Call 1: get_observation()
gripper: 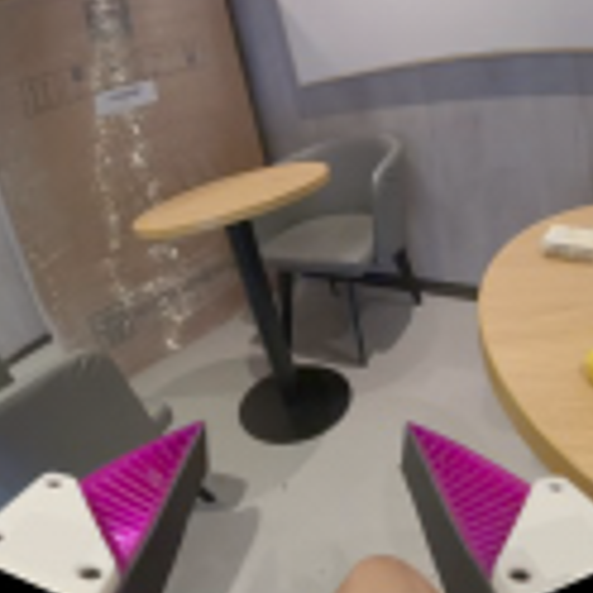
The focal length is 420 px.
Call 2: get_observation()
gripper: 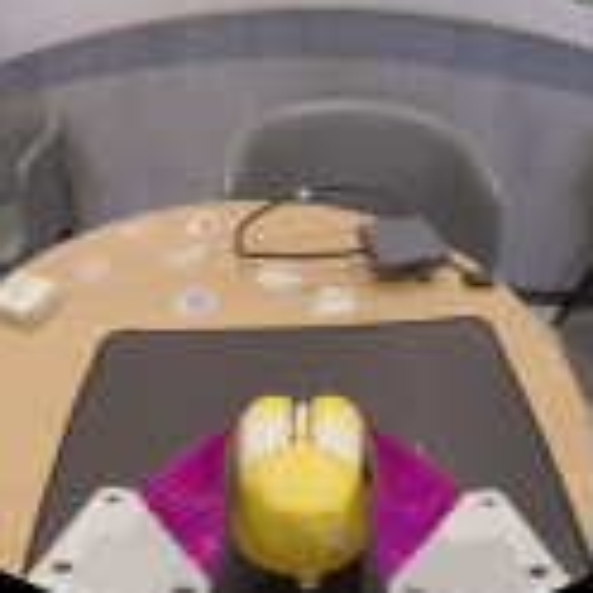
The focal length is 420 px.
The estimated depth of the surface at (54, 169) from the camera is 1.25 m.
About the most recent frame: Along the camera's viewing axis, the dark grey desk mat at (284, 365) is 0.28 m out.
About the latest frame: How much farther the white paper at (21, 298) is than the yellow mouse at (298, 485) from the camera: 0.20 m.
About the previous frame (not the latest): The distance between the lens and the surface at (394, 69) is 1.44 m.
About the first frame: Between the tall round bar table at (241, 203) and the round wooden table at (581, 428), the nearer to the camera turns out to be the round wooden table.
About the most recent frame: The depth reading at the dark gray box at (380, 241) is 0.35 m.
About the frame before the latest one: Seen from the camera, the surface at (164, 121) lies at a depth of 1.67 m.
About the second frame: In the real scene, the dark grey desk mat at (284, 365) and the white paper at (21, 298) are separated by 0.25 m, point to point.
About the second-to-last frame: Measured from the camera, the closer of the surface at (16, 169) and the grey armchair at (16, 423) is the grey armchair at (16, 423).
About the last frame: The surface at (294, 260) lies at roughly 0.39 m from the camera.
